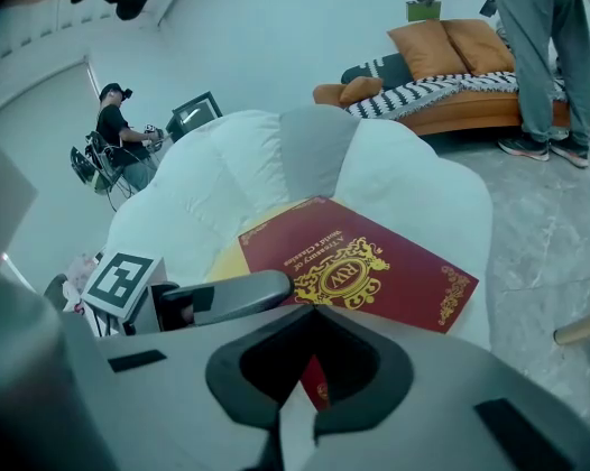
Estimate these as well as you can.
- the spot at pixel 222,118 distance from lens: 49.4 centimetres
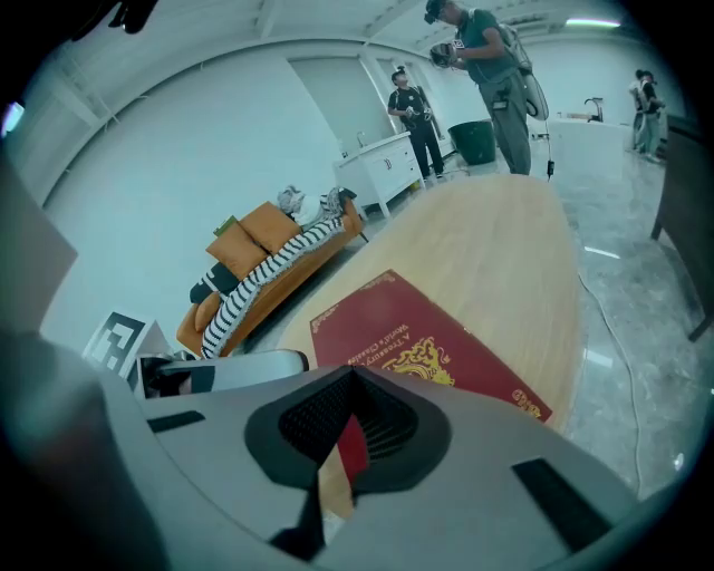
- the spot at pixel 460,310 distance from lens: 22.7 centimetres
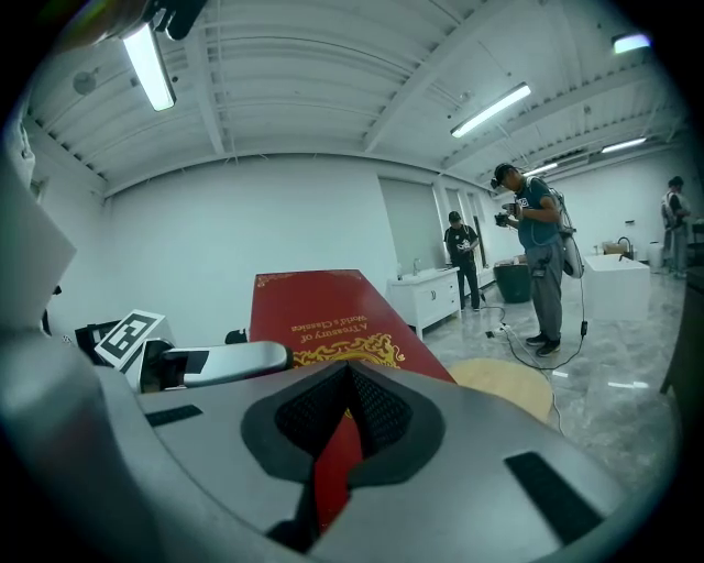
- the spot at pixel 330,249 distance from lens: 203.1 centimetres
